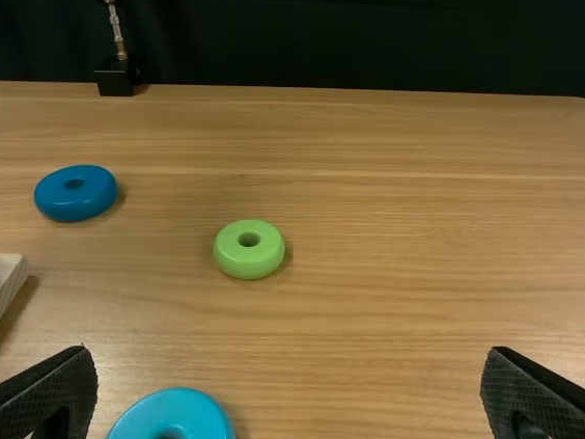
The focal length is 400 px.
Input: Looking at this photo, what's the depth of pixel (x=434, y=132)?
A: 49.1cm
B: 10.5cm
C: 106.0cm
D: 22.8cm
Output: A
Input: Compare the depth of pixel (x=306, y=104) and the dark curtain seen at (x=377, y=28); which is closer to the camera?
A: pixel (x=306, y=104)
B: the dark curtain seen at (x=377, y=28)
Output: A
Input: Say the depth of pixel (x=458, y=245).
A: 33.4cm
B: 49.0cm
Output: A
